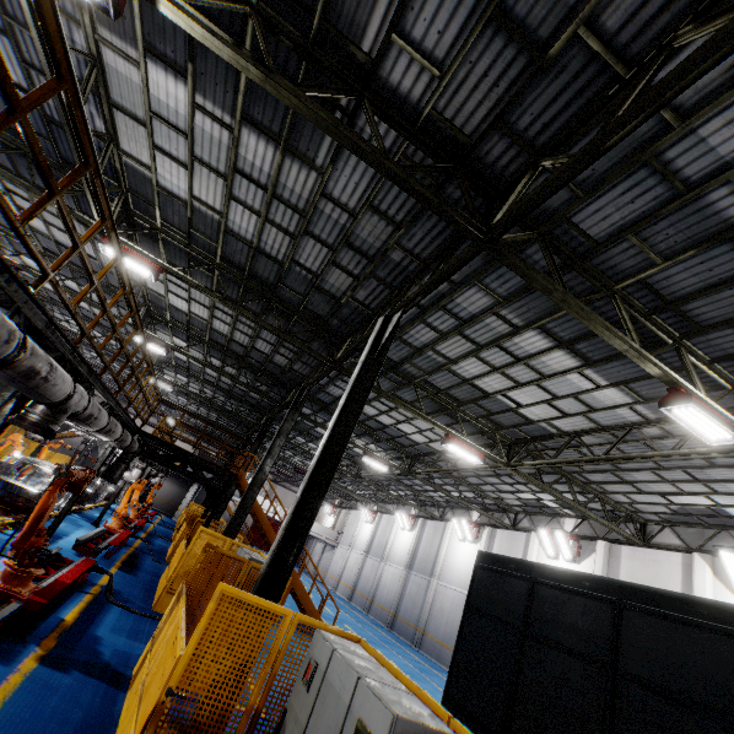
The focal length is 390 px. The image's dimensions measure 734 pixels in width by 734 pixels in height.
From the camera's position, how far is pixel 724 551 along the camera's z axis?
42.8ft

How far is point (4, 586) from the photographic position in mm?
6981

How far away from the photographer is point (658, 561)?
15640mm

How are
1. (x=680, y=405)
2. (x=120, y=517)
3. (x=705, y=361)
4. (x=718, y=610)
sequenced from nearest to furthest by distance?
1. (x=718, y=610)
2. (x=680, y=405)
3. (x=705, y=361)
4. (x=120, y=517)

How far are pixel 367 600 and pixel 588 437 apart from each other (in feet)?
88.5

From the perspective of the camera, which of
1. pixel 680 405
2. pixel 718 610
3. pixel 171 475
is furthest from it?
pixel 171 475

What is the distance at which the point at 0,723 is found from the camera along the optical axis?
15.5 ft

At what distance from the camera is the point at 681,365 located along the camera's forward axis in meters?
8.44

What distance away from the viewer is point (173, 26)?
21.2 feet

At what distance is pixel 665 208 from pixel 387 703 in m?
7.16

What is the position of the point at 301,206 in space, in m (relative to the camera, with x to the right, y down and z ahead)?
(-1.48, -3.64, 8.88)

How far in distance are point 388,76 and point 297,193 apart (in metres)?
3.36

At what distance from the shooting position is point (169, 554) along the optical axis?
59.0ft

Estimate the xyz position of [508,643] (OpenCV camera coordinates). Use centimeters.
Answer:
(306, 595, 852)

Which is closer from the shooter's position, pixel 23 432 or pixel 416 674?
pixel 416 674

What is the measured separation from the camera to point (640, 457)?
10.3 metres

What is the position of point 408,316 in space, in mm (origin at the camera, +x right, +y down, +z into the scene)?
(1157, -1423, 10885)

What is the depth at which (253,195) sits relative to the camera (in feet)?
30.1

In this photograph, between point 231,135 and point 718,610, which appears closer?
point 718,610

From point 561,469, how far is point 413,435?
6.63 metres

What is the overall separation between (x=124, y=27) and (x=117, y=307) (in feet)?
51.6

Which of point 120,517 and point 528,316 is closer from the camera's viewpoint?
point 528,316

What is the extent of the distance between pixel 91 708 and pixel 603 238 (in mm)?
10629
